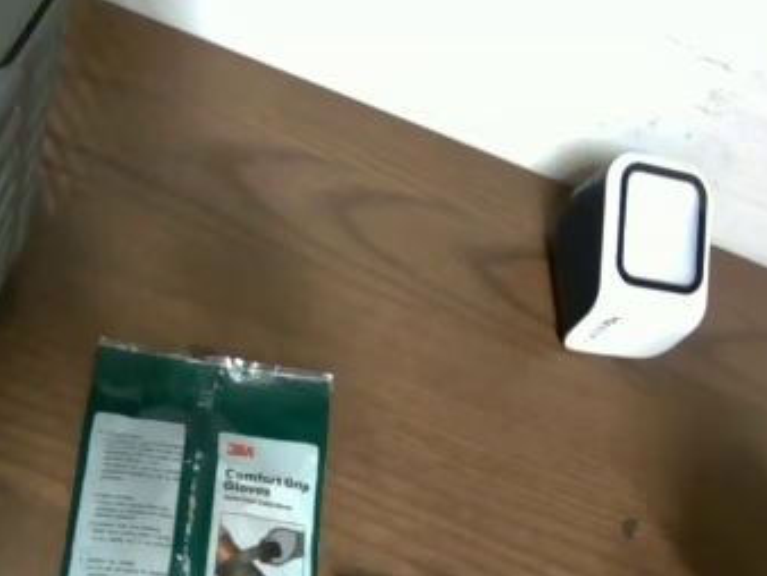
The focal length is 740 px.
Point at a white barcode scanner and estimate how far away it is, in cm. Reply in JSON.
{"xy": [634, 243], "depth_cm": 49.0}
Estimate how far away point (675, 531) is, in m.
0.51
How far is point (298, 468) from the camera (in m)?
0.43
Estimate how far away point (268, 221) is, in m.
0.50
